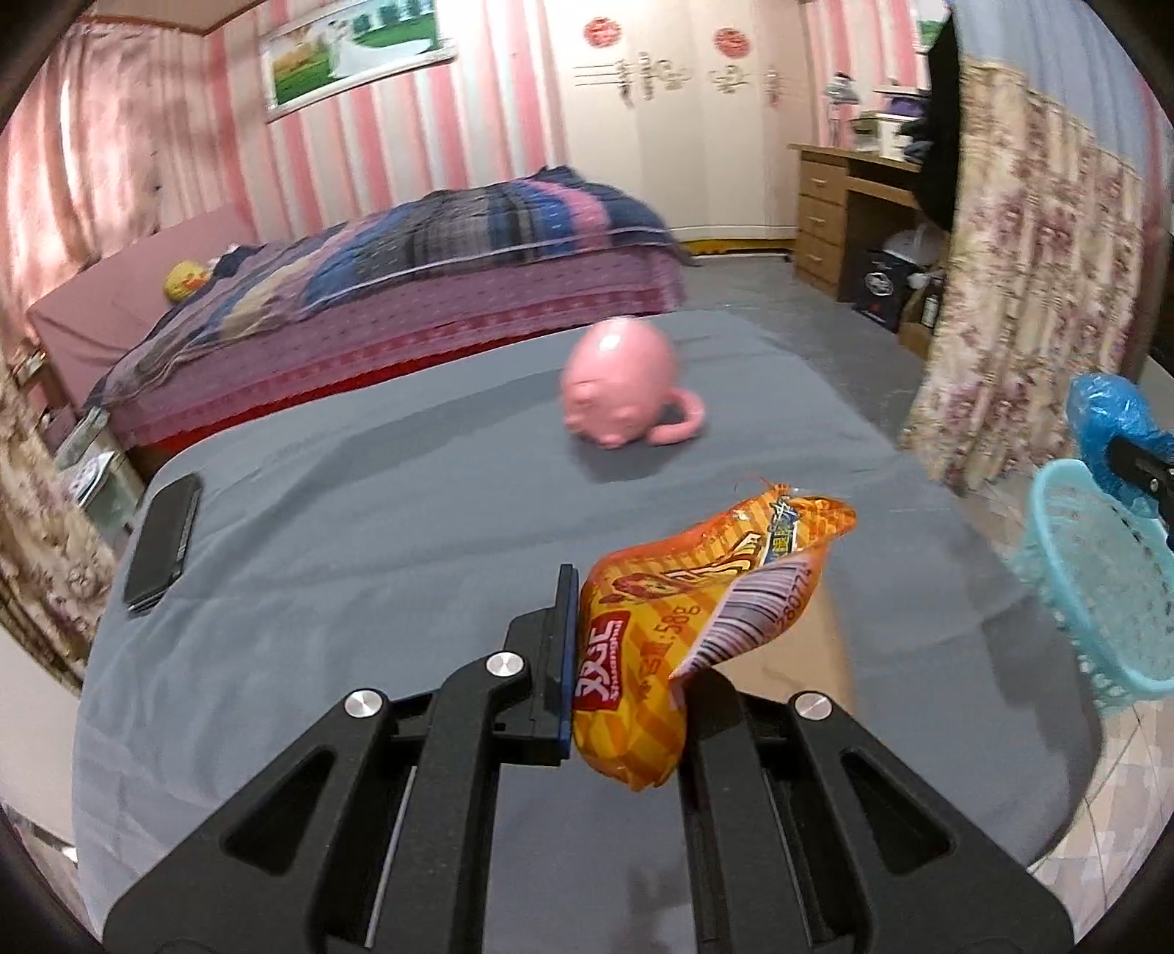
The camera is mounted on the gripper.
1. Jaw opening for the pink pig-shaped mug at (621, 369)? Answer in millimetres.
About 82 millimetres
